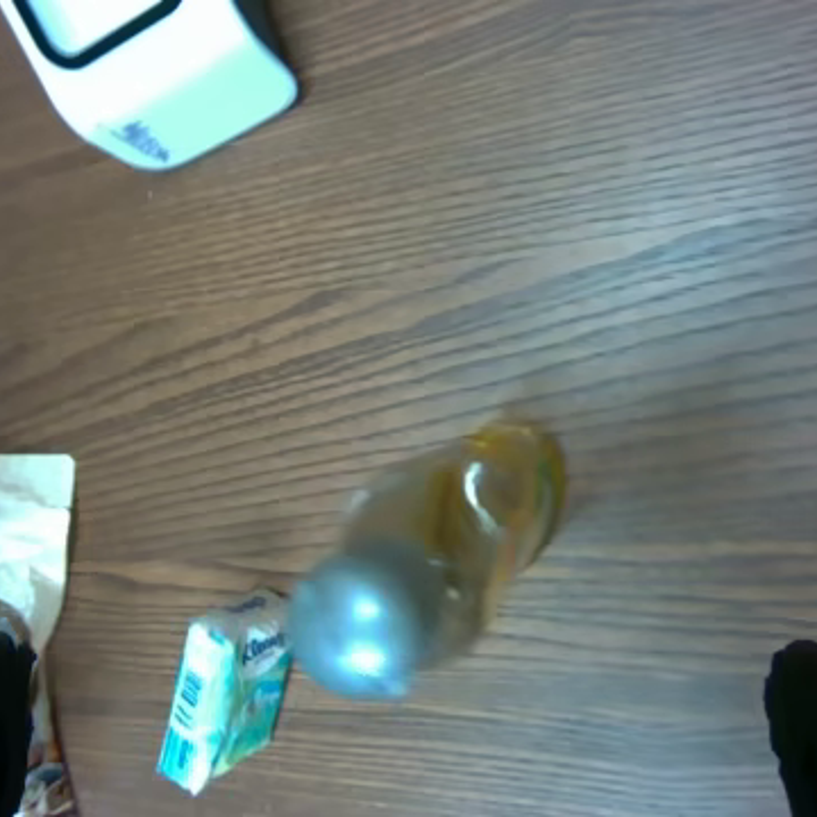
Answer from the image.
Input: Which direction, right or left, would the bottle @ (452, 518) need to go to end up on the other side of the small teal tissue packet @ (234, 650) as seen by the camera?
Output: left
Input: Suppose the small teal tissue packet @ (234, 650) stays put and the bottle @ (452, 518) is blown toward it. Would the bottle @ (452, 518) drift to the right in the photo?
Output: no
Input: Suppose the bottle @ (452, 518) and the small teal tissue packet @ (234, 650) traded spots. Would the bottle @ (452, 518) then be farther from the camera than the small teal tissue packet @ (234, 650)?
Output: yes
